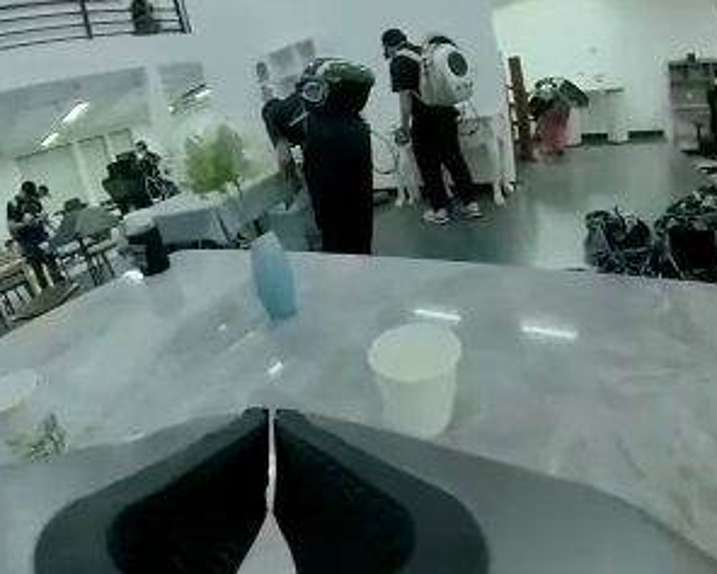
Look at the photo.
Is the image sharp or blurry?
Somewhat blurry
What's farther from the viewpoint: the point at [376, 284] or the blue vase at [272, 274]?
The point at [376, 284], by depth.
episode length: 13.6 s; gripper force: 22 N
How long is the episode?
13.6 s
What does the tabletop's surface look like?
It is pale grey and glossy, with faint marble-like streaks.
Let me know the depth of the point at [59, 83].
I'd say 10 ft.
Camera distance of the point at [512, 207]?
About 10 ft.
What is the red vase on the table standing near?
The vase on the table is blue, not red, and it stands near a white cup.
